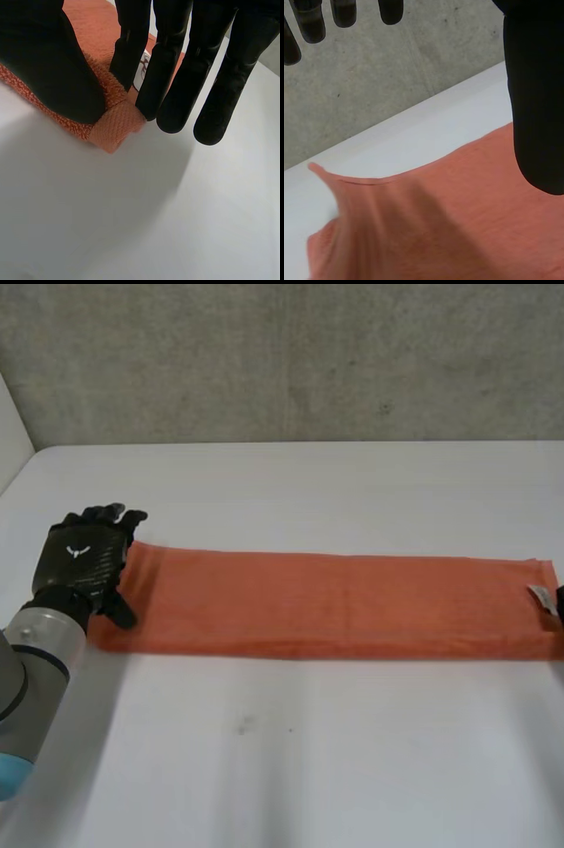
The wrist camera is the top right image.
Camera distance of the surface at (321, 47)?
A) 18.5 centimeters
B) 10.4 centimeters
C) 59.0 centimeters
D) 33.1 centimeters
C) 59.0 centimeters
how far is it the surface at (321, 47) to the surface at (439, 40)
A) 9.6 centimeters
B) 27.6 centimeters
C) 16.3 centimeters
B) 27.6 centimeters
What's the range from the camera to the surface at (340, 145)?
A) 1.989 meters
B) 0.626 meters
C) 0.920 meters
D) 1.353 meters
B) 0.626 meters
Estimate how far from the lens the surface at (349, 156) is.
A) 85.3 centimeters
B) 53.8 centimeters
B) 53.8 centimeters
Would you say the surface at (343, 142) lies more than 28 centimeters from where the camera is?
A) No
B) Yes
B) Yes
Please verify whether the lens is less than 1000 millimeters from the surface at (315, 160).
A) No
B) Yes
B) Yes
